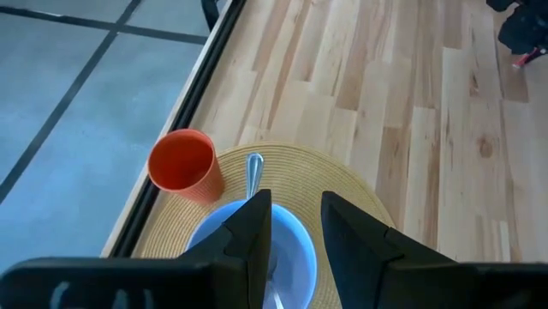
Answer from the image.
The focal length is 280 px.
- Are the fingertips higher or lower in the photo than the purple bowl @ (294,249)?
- higher
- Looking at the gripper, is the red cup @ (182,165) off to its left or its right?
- left
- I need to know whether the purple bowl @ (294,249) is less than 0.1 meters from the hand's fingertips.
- no
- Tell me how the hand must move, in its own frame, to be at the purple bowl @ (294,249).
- right 0.013 meters; down 0.176 meters; forward 0.197 meters
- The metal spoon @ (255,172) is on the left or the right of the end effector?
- left
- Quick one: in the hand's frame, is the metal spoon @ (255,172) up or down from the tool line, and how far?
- down 0.075 meters
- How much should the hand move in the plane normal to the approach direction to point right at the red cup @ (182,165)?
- left 0.143 meters; down 0.088 meters
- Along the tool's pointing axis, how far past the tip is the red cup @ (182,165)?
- roughly 0.267 meters
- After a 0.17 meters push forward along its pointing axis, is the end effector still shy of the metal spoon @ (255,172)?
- yes
